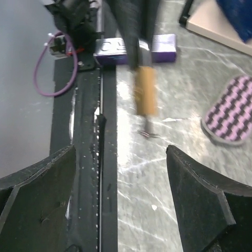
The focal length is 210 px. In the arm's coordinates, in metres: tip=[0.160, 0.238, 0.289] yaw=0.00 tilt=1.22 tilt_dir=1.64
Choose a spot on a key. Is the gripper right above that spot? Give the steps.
Key: pixel (146, 130)
Going straight down, the gripper lands at: (154, 180)
Offset right in the image ≈ -0.013 m
Offset up in the image ≈ 0.103 m
Image right, in the arm's axes = (cos(yaw), sin(yaw)) = (cos(0.00), sin(0.00)) = (1.000, 0.000)
Image up, in the arm's axes = (-sin(yaw), cos(yaw)) = (0.000, 1.000)
Move = offset right × image right + offset up × image up = -0.013 × (1.000, 0.000) + 0.103 × (0.000, 1.000) = (-0.013, 0.103) m
Goal = tip + move = (0.160, 0.238) + (-0.013, 0.103) = (0.147, 0.341) m
Distance to move = √((-0.013)² + 0.103²) = 0.104 m
Lined up (within 0.02 m)? 0.104 ≥ 0.02, so no
